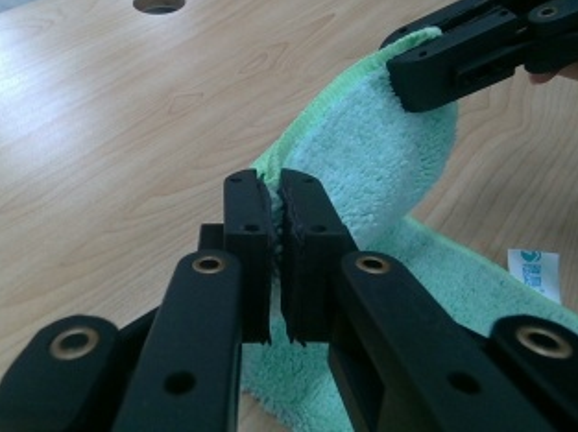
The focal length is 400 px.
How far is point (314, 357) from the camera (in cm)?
16.8
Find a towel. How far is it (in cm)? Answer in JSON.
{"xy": [368, 165], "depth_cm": 13.4}
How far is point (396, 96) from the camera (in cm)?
14.6
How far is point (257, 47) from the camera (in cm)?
33.3
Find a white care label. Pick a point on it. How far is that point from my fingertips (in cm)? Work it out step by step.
Where the fingertips would meet: pixel (259, 193), depth: about 10.8 cm
White care label: pixel (536, 270), depth: about 20.7 cm
Forward = object depth - fingertip depth = 20.7 - 10.8 = 9.9 cm
Right of the fingertips: about 14.8 cm
Down from the fingertips: about 3.6 cm
Straight-line distance = sqrt(forward^2 + right^2 + down^2) = sqrt(9.9^2 + 14.8^2 + 3.6^2) = 18.2 cm
